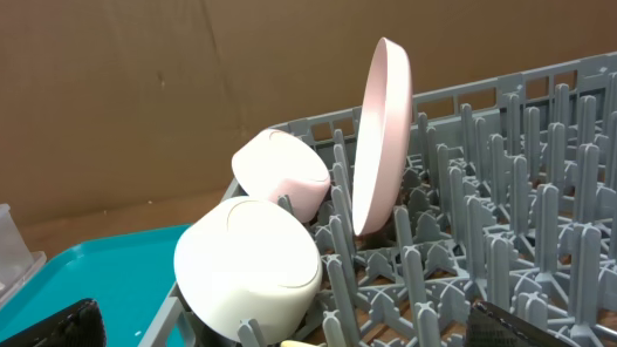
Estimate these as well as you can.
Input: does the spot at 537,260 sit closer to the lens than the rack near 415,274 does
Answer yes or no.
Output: No.
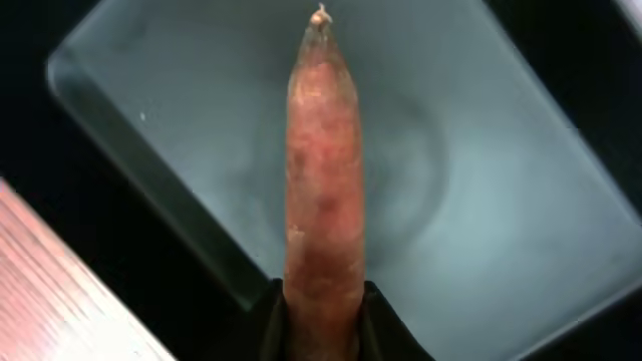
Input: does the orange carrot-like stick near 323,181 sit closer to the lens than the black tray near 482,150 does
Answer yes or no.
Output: Yes.
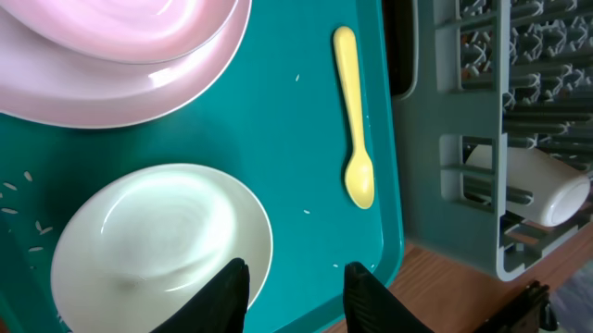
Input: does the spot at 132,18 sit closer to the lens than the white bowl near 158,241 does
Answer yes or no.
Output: Yes.
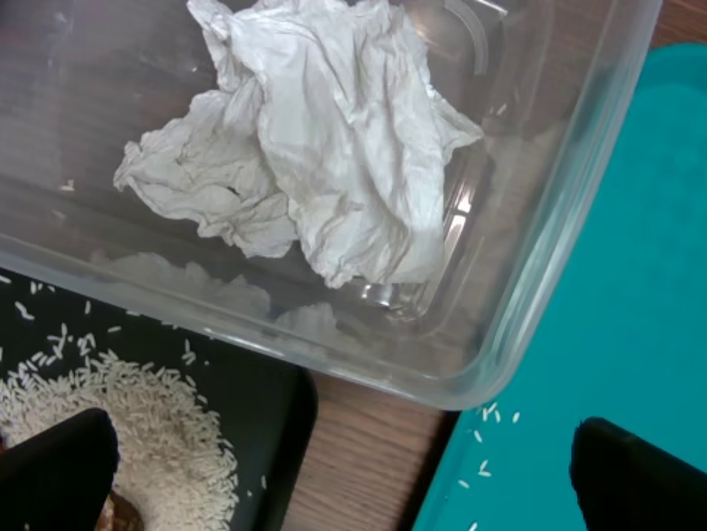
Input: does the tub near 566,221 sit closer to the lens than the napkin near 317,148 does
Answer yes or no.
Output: Yes.
